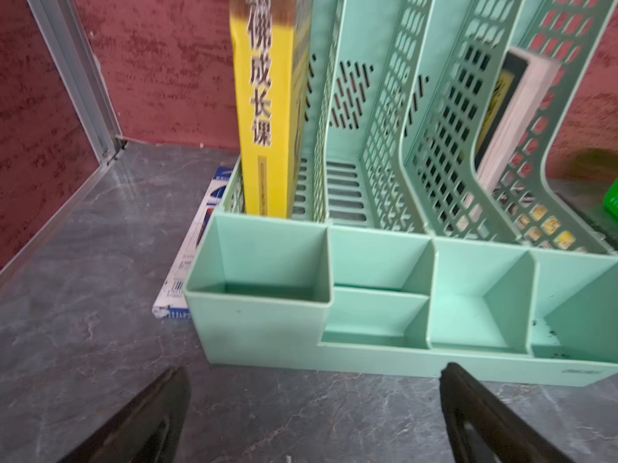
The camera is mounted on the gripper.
Say how much deeper the spot at pixel x=124, y=19 sits than the spot at pixel x=61, y=292.
A: 19.0 cm
B: 11.3 cm
B: 11.3 cm
What is the distance between the camera and the spot at pixel x=29, y=44?
A: 12.1 cm
B: 30.3 cm
C: 47.9 cm
D: 19.1 cm
B: 30.3 cm
How far do you reckon the spot at pixel x=124, y=19 is from the spot at pixel x=553, y=149?
A: 157.6 cm
B: 73.1 cm
B: 73.1 cm
Camera-to-spot at pixel x=371, y=282 range?
A: 22.4 cm
B: 37.4 cm
A: 22.4 cm
